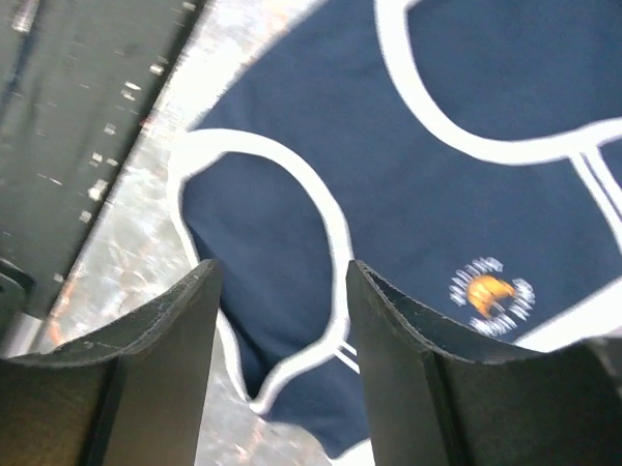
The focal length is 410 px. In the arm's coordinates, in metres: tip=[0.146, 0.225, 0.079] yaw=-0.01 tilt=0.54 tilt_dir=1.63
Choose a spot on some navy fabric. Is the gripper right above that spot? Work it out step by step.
Navy fabric: pixel (516, 47)
Spot straight below the gripper: (289, 216)
Error right in the picture ≈ 0.101 m
Error up in the picture ≈ 0.082 m
Picture right, in the arm's axes = (cos(yaw), sin(yaw)) = (cos(-0.01), sin(-0.01)) = (1.000, -0.010)
Picture up, in the arm's axes = (-sin(yaw), cos(yaw)) = (0.010, 1.000)
Move = error right × picture right + error up × picture up = 0.101 × (1.000, -0.010) + 0.082 × (0.010, 1.000) = (0.102, 0.081) m
Goal = tip + move = (0.146, 0.225) + (0.102, 0.081) = (0.248, 0.306) m
Length of the move = √(0.102² + 0.081²) = 0.130 m
Lined up (within 0.02 m)? 0.130 ≥ 0.02, so no
